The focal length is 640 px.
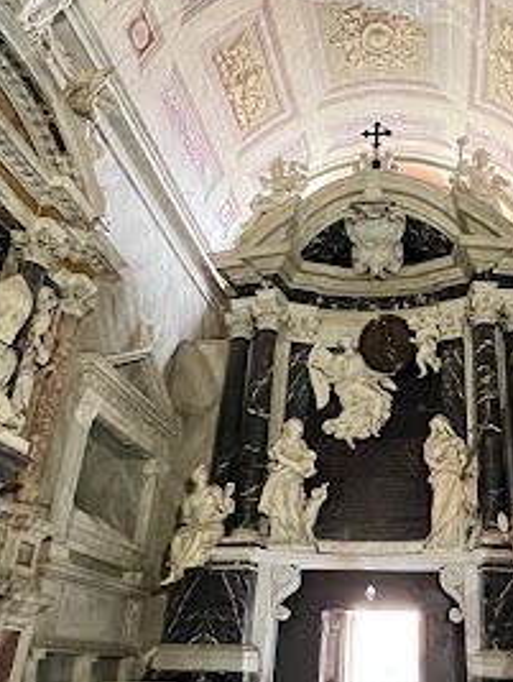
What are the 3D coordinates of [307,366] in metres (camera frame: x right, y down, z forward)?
(0.73, 0.37, 8.21)

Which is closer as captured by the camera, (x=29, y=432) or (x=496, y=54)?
(x=29, y=432)

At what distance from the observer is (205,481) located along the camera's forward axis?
7219 mm

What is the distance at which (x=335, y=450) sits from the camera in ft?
24.9

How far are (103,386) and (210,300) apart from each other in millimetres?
3277

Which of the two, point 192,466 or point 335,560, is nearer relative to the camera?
point 335,560

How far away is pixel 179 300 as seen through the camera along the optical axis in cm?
856

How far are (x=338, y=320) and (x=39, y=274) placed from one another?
4.27m

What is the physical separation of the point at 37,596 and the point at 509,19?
794 cm

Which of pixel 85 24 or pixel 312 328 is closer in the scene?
pixel 85 24

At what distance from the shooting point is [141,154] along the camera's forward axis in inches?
302

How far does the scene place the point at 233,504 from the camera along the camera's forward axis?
705 cm

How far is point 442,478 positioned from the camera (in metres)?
6.74

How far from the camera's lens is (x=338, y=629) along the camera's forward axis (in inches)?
337

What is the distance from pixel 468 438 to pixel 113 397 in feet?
12.7

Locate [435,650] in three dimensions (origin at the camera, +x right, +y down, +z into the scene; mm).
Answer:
(1860, 3196, 6171)

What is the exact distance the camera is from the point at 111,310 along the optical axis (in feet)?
22.7

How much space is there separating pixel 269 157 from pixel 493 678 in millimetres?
7840

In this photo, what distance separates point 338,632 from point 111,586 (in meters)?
3.71

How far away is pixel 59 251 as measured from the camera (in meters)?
5.37

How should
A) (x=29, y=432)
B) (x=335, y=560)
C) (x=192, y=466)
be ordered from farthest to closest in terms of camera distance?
(x=192, y=466) > (x=335, y=560) > (x=29, y=432)

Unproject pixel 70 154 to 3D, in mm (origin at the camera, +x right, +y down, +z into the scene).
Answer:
(-1379, -1425, 5438)

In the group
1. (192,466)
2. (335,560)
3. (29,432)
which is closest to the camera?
(29,432)
